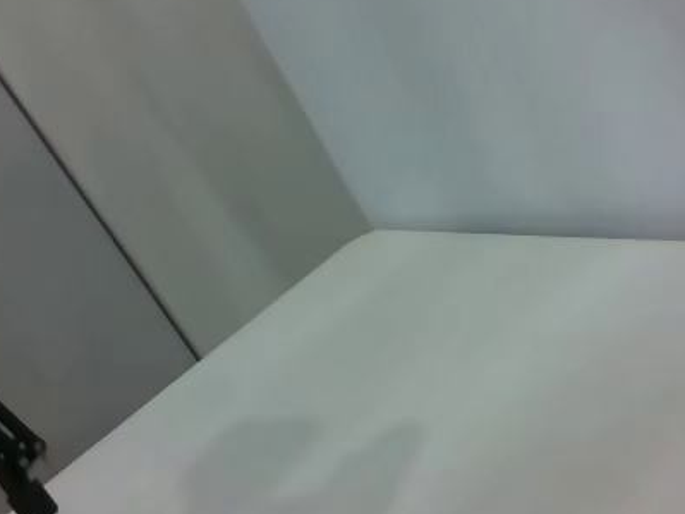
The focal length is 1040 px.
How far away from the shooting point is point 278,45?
0.83m

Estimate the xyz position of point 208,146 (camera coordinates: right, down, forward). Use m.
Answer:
(-0.135, -0.111, 1.056)

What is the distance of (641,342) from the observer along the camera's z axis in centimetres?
52.9

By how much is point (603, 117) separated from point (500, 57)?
0.08 meters

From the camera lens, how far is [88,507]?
682 millimetres

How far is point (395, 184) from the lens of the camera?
822mm

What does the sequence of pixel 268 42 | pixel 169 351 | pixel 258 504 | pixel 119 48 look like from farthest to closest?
pixel 169 351
pixel 119 48
pixel 268 42
pixel 258 504

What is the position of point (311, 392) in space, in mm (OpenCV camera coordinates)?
(-20, 88, 668)

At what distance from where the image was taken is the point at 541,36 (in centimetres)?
58.7

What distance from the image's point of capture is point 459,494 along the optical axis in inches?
19.44

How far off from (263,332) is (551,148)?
280mm

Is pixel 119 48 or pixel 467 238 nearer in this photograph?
pixel 467 238

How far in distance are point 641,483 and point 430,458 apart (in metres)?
0.12

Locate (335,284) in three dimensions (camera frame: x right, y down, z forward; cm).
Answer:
(-0.5, 2.2, 81.8)

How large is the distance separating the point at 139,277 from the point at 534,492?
0.88 m

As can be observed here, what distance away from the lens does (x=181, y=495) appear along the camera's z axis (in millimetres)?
633

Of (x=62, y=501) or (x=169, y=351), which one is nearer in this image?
(x=62, y=501)

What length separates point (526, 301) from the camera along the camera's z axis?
2.068ft

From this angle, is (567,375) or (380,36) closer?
(567,375)

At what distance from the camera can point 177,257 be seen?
1218mm

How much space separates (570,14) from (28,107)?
2.659 feet

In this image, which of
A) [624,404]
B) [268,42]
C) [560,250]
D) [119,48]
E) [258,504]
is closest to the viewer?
[624,404]

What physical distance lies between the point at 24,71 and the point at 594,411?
918mm
